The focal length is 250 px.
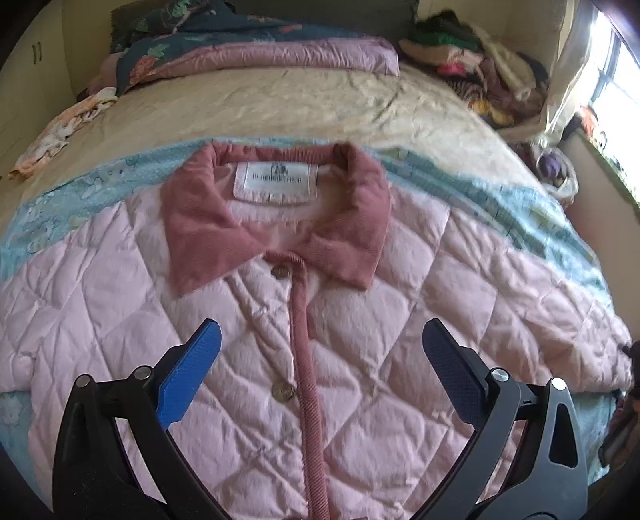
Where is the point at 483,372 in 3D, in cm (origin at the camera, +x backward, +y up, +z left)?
(-6.4, -4.1, -5.7)

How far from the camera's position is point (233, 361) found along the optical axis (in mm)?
153

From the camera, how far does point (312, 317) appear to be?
0.178 m

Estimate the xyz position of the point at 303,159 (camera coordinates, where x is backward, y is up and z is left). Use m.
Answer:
(-0.281, 0.114, 0.020)

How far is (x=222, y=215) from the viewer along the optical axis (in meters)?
0.208

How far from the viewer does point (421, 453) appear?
0.118 m

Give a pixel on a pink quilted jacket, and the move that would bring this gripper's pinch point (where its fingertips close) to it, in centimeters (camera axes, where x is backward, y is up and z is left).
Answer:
(361,321), offset (-4.6, -1.5, -3.1)

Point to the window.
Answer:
[616,100]

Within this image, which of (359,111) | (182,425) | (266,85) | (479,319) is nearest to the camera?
(182,425)

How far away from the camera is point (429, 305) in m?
0.185

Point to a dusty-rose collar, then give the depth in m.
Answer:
(233, 243), 0.197 m

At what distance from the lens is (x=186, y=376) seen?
0.231ft

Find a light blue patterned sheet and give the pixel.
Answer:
(79, 199)

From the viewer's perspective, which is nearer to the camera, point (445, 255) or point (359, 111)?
point (445, 255)

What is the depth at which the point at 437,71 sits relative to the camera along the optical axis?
96.1 centimetres

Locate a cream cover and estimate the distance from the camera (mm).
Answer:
(299, 105), 472 mm

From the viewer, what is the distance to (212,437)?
118 mm

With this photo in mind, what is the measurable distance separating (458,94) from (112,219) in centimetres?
147.1

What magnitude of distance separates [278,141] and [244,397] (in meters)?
0.344

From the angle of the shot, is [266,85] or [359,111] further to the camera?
[266,85]

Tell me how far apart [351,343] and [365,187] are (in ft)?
0.482

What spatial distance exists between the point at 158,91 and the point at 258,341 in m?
0.893

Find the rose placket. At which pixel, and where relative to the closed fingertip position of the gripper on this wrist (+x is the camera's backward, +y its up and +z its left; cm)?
(307, 381), offset (-1.8, -4.9, 0.8)
